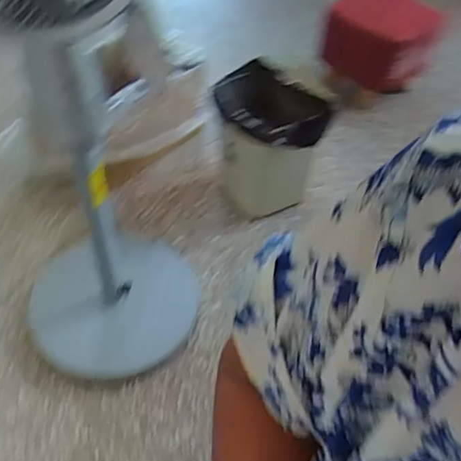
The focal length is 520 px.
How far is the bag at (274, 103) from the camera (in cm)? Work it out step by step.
Edges: (222, 78), (322, 136)
Real size ≈ 24.3 cm
Apparent size = √((322 − 222)² + (136 − 78)²) = 116 px
Depth = focal length × real size ÷ apparent size = 520 × 24.3 ÷ 116 = 108.9 cm
